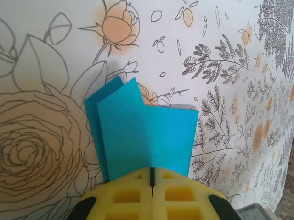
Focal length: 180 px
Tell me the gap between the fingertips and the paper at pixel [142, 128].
~1.1in
